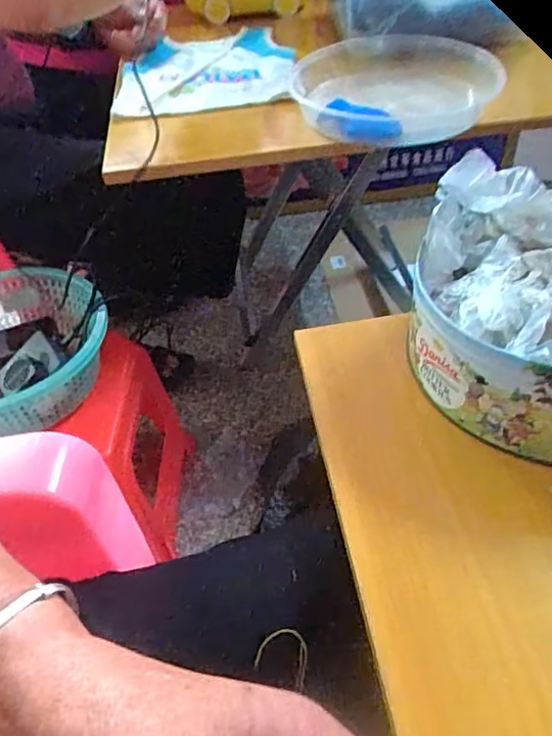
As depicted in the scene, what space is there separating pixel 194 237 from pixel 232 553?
24.82 inches

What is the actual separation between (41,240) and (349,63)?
1.762ft

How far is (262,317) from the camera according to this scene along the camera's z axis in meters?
1.111

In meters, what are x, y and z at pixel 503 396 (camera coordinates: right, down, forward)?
(0.121, 0.015, 0.312)

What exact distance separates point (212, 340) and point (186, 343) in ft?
0.171

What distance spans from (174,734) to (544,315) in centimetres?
24.8

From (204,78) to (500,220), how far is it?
562 millimetres

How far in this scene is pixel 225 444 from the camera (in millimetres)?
1011

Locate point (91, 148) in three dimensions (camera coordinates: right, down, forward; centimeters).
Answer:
(-25.8, -30.7, 81.8)

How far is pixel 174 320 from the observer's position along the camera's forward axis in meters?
1.184

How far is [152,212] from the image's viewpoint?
2.850 feet

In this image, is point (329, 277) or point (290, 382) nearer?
point (290, 382)

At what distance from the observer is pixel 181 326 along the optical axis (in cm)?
117.9

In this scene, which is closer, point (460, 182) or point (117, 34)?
point (460, 182)

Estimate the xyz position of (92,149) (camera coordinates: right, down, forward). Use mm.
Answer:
(-257, -305, 818)

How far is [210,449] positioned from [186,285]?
284mm

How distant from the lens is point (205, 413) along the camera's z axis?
1.061m

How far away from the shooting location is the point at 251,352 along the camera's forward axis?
111.2 cm

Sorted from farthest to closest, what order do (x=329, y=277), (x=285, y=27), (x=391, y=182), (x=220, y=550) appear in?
1. (x=391, y=182)
2. (x=329, y=277)
3. (x=285, y=27)
4. (x=220, y=550)

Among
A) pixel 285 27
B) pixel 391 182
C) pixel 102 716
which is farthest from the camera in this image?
pixel 391 182

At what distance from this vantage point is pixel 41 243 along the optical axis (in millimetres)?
933

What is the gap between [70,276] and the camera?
0.748 meters

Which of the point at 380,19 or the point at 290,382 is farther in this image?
the point at 290,382
